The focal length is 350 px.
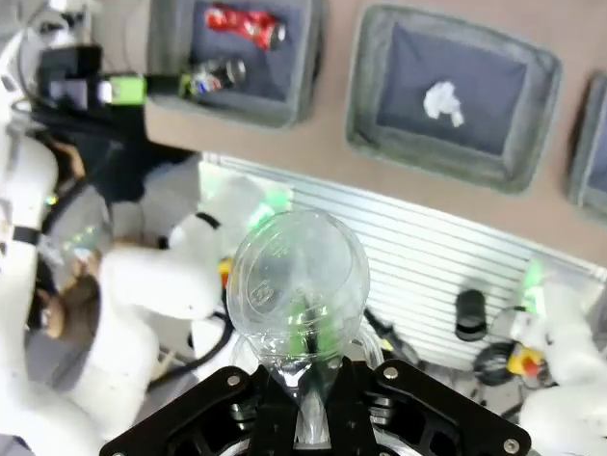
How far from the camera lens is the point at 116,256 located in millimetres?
587

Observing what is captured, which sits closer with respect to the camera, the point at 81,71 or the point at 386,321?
the point at 81,71

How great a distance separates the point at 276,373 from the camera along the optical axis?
0.101 meters

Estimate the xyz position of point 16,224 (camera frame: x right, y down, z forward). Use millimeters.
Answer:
(-424, -9, 398)

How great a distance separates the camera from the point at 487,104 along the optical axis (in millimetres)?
455

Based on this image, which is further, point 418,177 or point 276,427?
point 418,177

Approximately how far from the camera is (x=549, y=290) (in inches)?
25.74

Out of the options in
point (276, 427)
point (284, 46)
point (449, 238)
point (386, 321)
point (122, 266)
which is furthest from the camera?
point (386, 321)

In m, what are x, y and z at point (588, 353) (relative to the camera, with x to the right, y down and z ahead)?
(0.539, 0.232, 0.476)

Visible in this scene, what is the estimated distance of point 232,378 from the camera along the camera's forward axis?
0.101 metres

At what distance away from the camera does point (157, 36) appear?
1.673ft

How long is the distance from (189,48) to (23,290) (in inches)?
19.54

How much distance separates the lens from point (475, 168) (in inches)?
19.85

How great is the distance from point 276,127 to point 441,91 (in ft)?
0.822

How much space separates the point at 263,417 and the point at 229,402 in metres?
0.014

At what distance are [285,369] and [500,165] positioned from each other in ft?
1.699

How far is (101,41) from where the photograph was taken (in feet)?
2.029

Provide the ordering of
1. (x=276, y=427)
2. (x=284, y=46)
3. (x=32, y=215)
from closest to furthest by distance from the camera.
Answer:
(x=276, y=427) → (x=32, y=215) → (x=284, y=46)

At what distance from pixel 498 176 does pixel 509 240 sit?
0.880 ft

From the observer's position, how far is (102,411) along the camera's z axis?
568 millimetres

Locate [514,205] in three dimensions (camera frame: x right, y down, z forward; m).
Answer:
(0.353, -0.039, 0.515)

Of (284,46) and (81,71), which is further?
(284,46)

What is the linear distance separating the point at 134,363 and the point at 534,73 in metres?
0.859
